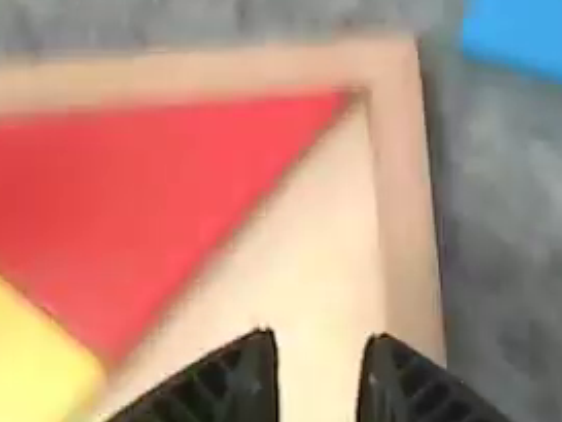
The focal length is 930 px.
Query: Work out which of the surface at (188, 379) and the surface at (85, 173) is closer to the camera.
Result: the surface at (188, 379)
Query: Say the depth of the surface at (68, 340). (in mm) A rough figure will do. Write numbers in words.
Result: one hundred eighty-six millimetres
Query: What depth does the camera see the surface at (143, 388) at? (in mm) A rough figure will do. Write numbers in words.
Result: one hundred eighty-seven millimetres
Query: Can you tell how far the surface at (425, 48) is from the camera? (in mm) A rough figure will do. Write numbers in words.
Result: one hundred ninety-one millimetres
